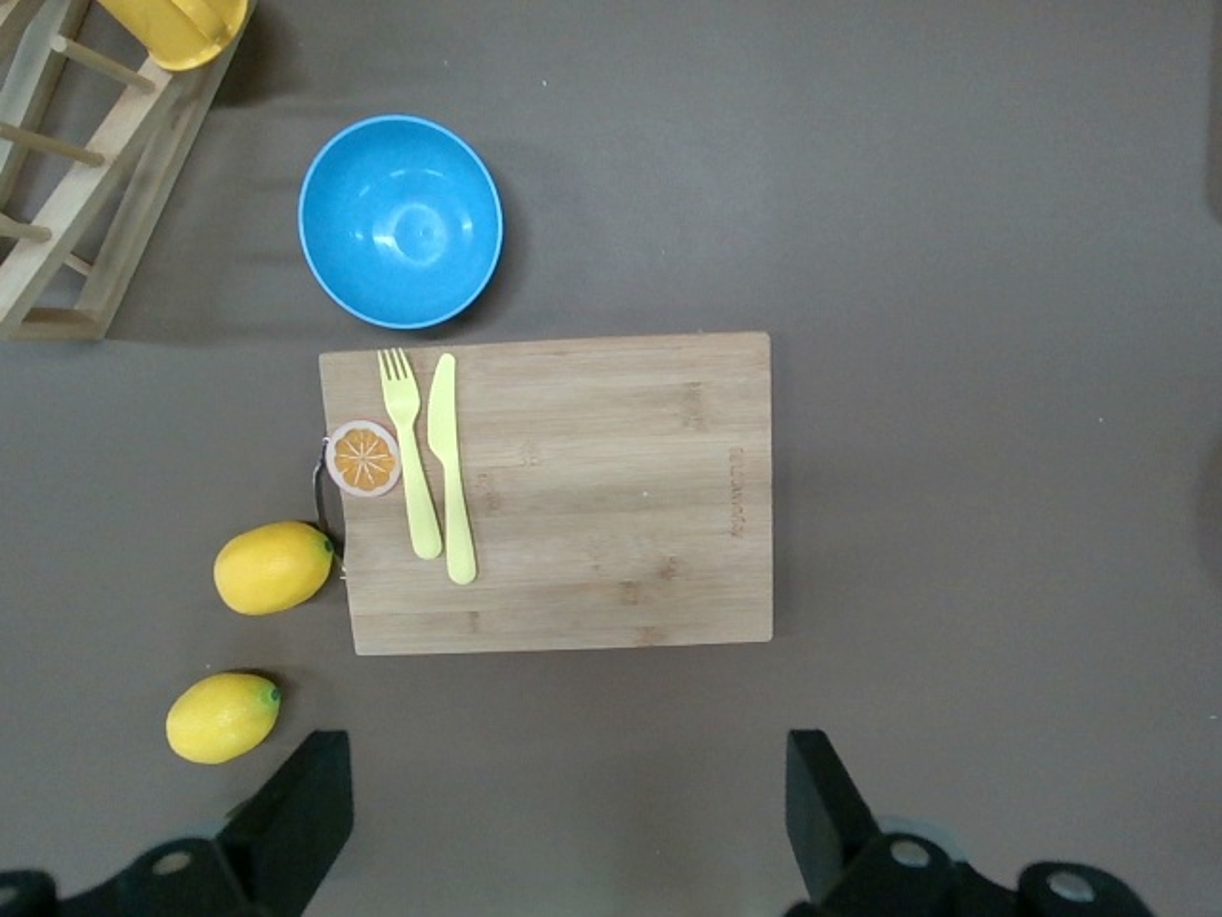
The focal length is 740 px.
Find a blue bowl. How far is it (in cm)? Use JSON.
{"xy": [401, 224], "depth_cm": 52.2}
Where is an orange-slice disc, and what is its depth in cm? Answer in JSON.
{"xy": [363, 449], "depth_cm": 54.9}
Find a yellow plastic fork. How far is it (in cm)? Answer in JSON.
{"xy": [401, 392], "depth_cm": 53.8}
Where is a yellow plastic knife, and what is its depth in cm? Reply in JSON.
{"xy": [443, 400], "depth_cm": 54.1}
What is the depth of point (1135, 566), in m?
0.576
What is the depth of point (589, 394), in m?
0.543
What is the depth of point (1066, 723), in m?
0.602
